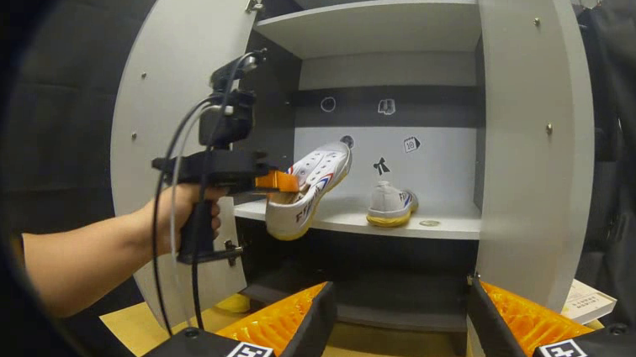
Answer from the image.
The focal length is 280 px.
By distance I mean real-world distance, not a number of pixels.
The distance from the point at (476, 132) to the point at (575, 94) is 21.0 inches.
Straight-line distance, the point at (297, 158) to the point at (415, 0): 21.4 inches.
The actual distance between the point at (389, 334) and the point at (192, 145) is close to 22.3 inches.
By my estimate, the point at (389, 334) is 18.5 inches from the camera.
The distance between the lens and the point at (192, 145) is 17.6 inches.
